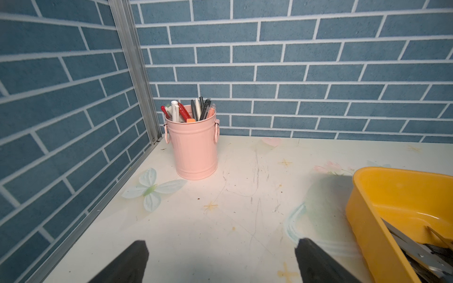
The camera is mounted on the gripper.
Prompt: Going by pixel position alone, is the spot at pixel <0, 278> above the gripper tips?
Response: No.

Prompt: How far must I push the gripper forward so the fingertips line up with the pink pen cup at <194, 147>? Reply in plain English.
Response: The remaining forward travel before the fingers are even with the pink pen cup at <194, 147> is 19.8 centimeters.

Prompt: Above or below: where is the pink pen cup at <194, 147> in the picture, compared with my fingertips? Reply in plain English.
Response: The pink pen cup at <194, 147> appears above the fingertips in the picture.

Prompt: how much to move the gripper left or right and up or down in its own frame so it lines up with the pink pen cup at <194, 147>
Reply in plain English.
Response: In the tool frame, pointing the fingers straight at the pink pen cup at <194, 147> calls for a shift of 5.0 centimeters to the left and 3.9 centimeters down.

